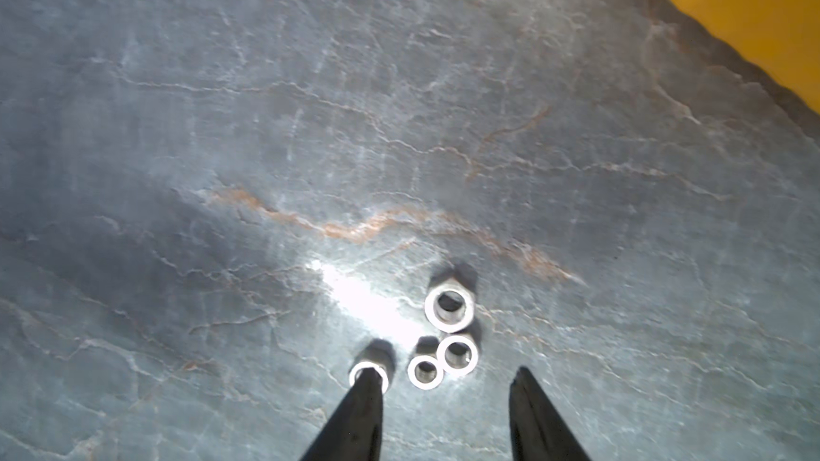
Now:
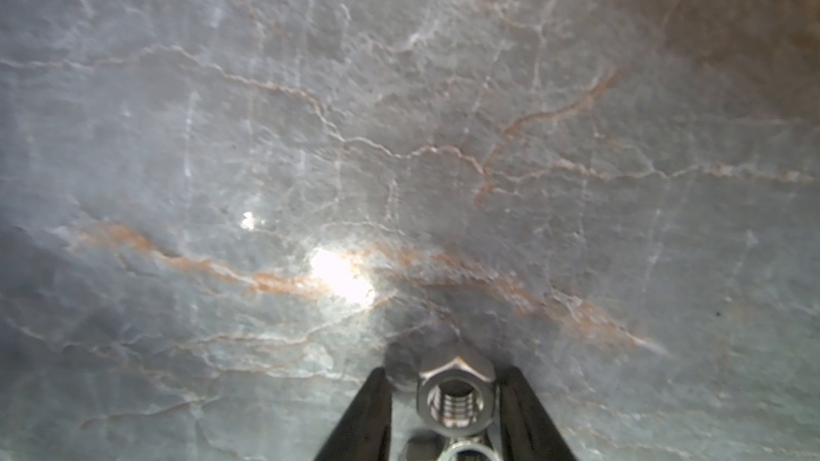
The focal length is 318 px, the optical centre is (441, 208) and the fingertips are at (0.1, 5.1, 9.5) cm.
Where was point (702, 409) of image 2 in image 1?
[610, 324]
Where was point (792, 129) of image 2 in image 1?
[650, 144]
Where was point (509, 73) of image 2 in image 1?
[487, 106]
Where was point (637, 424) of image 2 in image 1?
[568, 334]
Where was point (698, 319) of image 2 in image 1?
[603, 261]
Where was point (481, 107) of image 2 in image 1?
[470, 125]
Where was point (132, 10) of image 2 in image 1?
[269, 61]
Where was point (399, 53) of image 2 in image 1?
[424, 92]
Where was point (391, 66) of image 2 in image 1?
[419, 99]
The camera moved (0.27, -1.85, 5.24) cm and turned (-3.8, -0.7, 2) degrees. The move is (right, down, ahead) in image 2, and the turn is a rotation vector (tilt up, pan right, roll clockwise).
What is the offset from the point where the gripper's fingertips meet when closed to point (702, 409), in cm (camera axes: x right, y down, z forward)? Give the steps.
Same point in image 1: (610, 324)
Lens distortion: small
Corrected for the turn = (610, 324) rotated by (3.8, 0.7, -2) degrees = (615, 295)
Parallax in y = 295 − 409 = -114 px
Pixels from centre = 295 − 208 = 87 px
Depth = (focal length × move down − pixels from centre × move ahead) / parallax = (318 × (-1.85) − 87 × 5.24) / (-114) = (-588.3 − 455.88) / (-114) = -1044.18 / (-114) = 9.2 cm
Right of the camera ≈ 7.6 cm
Down from the camera ≈ 5.4 cm
Offset = (right, down, depth) − fingertips = (7.6, 5.4, 9.2) − (0.1, 5.1, 9.5) = (7.5, 0.3, -0.3) cm
Is that point where the fingertips would close? no
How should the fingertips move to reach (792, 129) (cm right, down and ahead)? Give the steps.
Same point in image 1: (650, 144)
Lens distortion: small
Corrected for the turn = (650, 144) rotated by (3.8, 0.7, -2) degrees = (656, 114)
Parallax in x = 656 − 792 = -136 px
Pixels from centre = 656 − 441 = 215 px
Depth = (focal length × move right − pixels from centre × move ahead) / parallax = (318 × 0.27 − 215 × 5.24) / (-136) = (85.86 − 1126.6) / (-136) = -1040.74 / (-136) = 7.7 cm
Right of the camera = (x − centre x) × depth / focal length = (792 − 441) × 7.7 / 318 = 8.5 cm
Down from the camera = (y − centre y) × depth / focal length = (129 − 208) × 7.7 / 318 = -1.9 cm
Offset = (right, down, depth) − fingertips = (8.5, -1.9, 7.7) − (0.1, 5.1, 9.5) = (8.4, -7.0, -1.8) cm
Is that point where the fingertips would close? no
